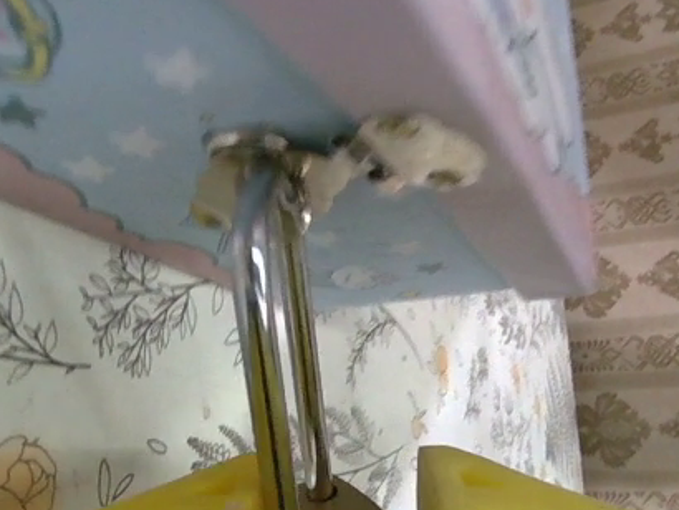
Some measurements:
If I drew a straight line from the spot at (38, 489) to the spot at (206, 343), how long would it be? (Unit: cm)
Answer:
4.6 cm
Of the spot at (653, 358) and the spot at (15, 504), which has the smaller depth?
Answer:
The spot at (15, 504)
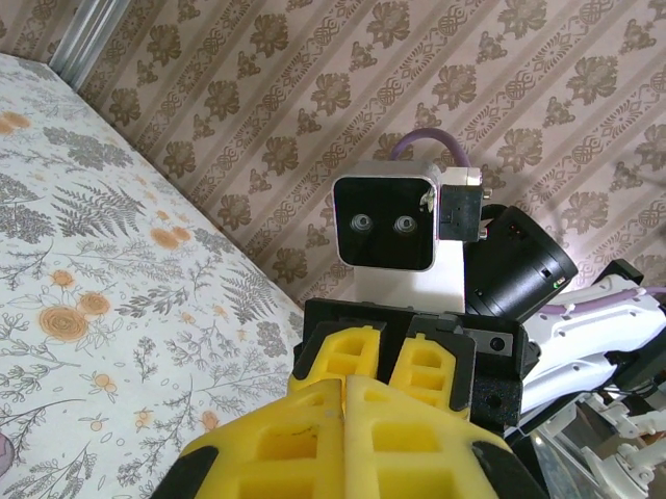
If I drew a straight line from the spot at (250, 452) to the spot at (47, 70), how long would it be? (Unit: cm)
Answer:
84.9 cm
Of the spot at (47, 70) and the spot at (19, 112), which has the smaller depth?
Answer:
The spot at (19, 112)
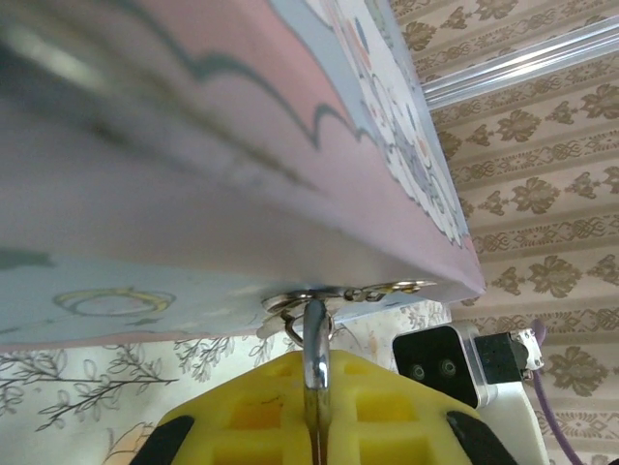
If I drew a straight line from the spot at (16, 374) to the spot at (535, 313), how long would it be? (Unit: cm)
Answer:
66.3 cm
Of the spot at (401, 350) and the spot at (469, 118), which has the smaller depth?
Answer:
The spot at (401, 350)
